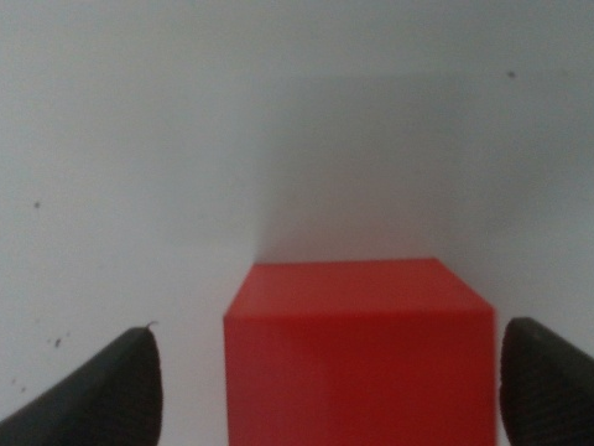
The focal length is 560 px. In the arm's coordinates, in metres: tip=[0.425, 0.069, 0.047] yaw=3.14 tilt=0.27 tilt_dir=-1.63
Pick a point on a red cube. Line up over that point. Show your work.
Red cube: at (361, 336)
Going straight down, the gripper lands at: (334, 360)
Gap right in the image ~ 0.005 m
Gap up in the image ~ 0.010 m
Image right, in the arm's axes = (cos(yaw), sin(yaw)) = (cos(3.14), sin(3.14)) = (-1.000, 0.002)
Image up, in the arm's axes = (-sin(yaw), cos(yaw)) = (-0.002, -1.000)
Move = gap right * image right + gap up * image up = 0.005 * (-1.000, 0.002) + 0.010 * (-0.002, -1.000) = (-0.005, -0.010) m
Goal = tip + move = (0.425, 0.069) + (-0.005, -0.010) = (0.420, 0.059) m
Distance to move = sqrt((-0.005)**2 + (-0.010)**2) = 0.011 m
Lined up before the move (within 0.02 m)? 0.011 < 0.02, so yes
